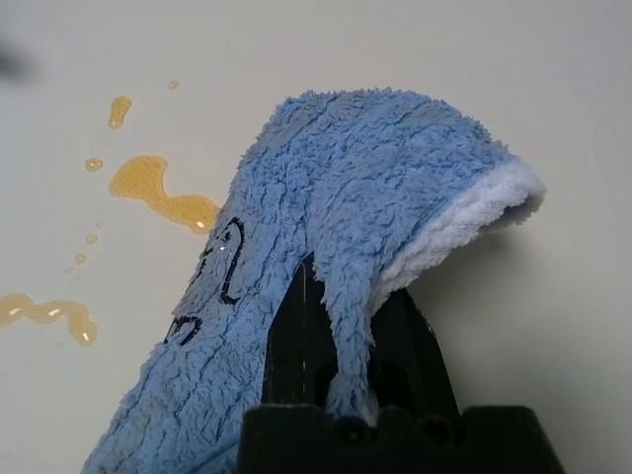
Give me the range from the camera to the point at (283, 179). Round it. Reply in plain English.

From the viewpoint of this photo, the point at (283, 179) is 0.11 m away.

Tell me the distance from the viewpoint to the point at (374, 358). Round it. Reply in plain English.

The camera sees the point at (374, 358) at a depth of 0.08 m.

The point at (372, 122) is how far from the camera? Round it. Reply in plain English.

The camera is separated from the point at (372, 122) by 0.10 m.

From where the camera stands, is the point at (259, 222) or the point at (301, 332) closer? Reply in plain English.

Of the point at (259, 222) and the point at (301, 332), the lower depth value goes to the point at (301, 332).

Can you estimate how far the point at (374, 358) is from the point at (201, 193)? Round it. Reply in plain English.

Going straight from the point at (201, 193) to the point at (374, 358) covers 0.12 m.

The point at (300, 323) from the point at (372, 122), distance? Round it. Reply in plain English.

Measured point to point, the point at (300, 323) and the point at (372, 122) are 0.06 m apart.

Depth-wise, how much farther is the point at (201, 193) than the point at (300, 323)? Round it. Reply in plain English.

The additional distance from the camera to the point at (201, 193), beyond the point at (300, 323), is 0.09 m.

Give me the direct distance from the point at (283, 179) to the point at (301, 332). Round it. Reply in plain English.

The distance from the point at (283, 179) to the point at (301, 332) is 0.04 m.

